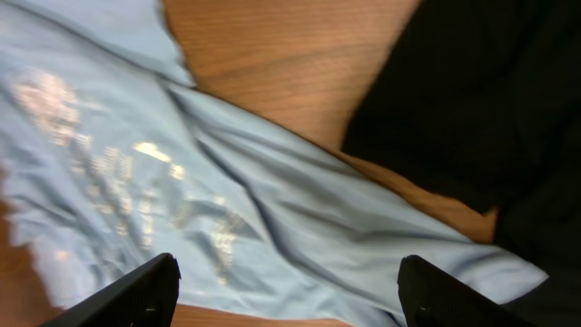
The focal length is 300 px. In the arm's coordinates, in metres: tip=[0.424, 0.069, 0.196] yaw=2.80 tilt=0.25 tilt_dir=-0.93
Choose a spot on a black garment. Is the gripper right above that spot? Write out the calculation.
Black garment: at (467, 121)
Where the gripper would land: (332, 139)
Error right in the picture ≈ 0.115 m
Error up in the picture ≈ 0.023 m
Picture right, in the arm's axes = (cos(yaw), sin(yaw)) = (cos(2.80), sin(2.80)) = (-0.942, 0.335)
Picture up, in the arm's axes = (-sin(yaw), cos(yaw)) = (-0.335, -0.942)
Move = error right × picture right + error up × picture up = 0.115 × (-0.942, 0.335) + 0.023 × (-0.335, -0.942) = (-0.116, 0.017) m
Target = tip + move = (0.424, 0.069) + (-0.116, 0.017) = (0.308, 0.086) m
Distance to move = √((-0.116)² + 0.017²) = 0.117 m
Lined up (within 0.02 m)? 0.117 ≥ 0.02, so no
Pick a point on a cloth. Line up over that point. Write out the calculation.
Cloth: at (152, 172)
Where the gripper would land: (332, 139)
Error right in the picture ≈ -0.209 m
Error up in the picture ≈ -0.052 m
Picture right, in the arm's axes = (cos(yaw), sin(yaw)) = (cos(2.80), sin(2.80)) = (-0.942, 0.335)
Picture up, in the arm's axes = (-sin(yaw), cos(yaw)) = (-0.335, -0.942)
Move = error right × picture right + error up × picture up = -0.209 × (-0.942, 0.335) + (-0.052) × (-0.335, -0.942) = (0.214, -0.021) m
Target = tip + move = (0.424, 0.069) + (0.214, -0.021) = (0.638, 0.048) m
Distance to move = √(0.214² + (-0.021)²) = 0.215 m
Lined up already (within 0.02 m)? 0.215 ≥ 0.02, so no
